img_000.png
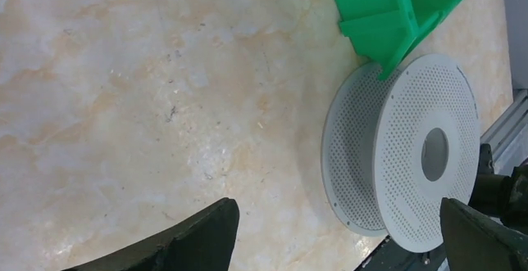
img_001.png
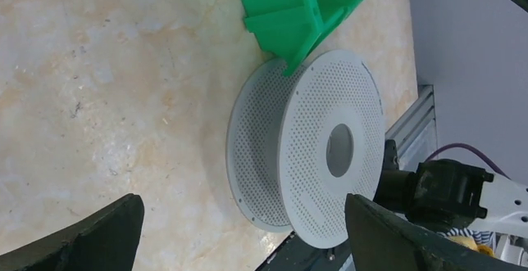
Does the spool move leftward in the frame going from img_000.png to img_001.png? yes
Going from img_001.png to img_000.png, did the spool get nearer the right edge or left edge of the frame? right edge
